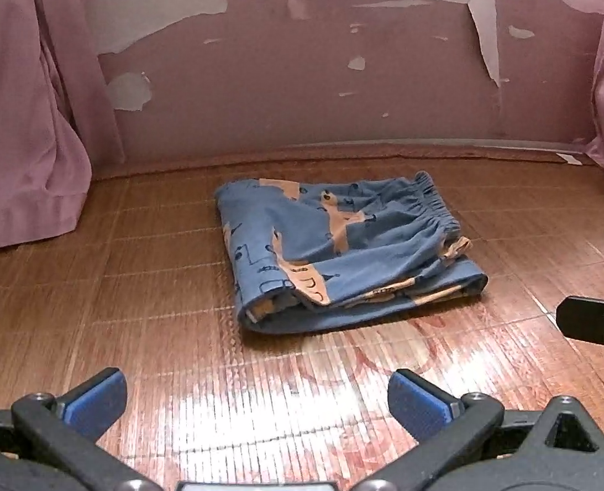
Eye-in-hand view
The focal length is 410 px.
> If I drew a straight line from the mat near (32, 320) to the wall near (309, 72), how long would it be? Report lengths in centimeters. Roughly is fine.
48 centimeters.
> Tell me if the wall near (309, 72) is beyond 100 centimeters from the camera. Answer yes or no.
No.
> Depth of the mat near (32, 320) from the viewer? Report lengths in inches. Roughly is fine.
9 inches.
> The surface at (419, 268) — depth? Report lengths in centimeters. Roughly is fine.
29 centimeters.
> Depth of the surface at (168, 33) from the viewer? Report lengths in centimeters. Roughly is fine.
49 centimeters.
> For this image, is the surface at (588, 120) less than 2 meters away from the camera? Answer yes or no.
Yes.
